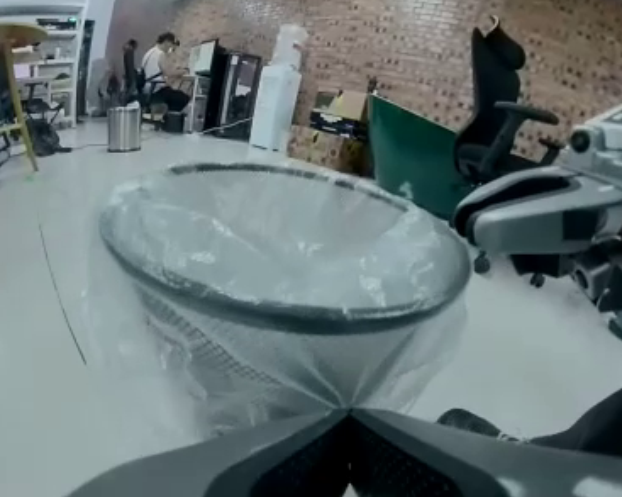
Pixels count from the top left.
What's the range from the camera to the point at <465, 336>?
Roughly 47.7 cm
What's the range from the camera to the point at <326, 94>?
Roughly 213.4 cm
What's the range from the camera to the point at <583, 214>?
Roughly 10.2 cm
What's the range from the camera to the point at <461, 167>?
Roughly 102.7 cm
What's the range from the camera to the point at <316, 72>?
Roughly 250.5 cm
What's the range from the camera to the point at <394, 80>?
Roughly 206.8 cm
